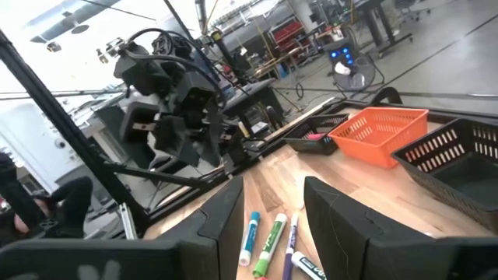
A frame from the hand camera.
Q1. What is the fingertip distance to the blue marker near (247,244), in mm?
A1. 347 millimetres.

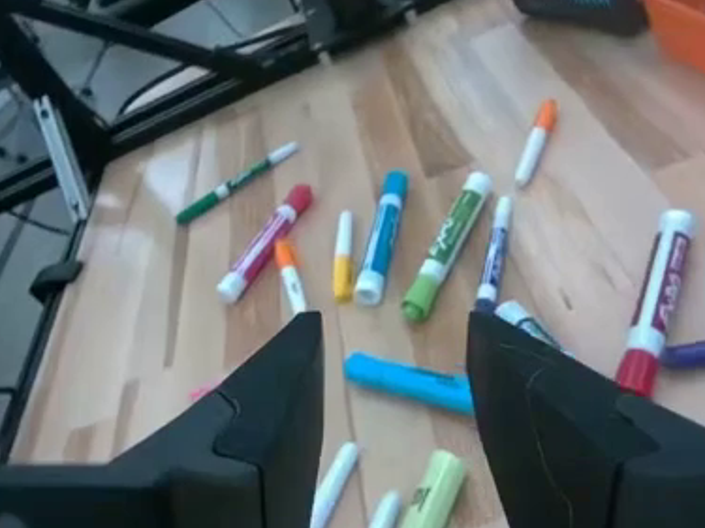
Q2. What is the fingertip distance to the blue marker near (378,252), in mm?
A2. 307 millimetres.

